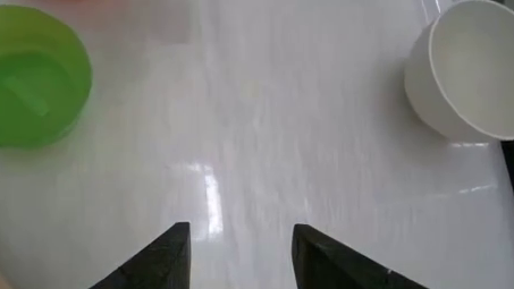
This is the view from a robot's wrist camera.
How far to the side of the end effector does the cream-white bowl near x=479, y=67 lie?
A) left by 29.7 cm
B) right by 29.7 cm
B) right by 29.7 cm

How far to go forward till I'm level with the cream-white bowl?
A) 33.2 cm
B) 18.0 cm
A) 33.2 cm

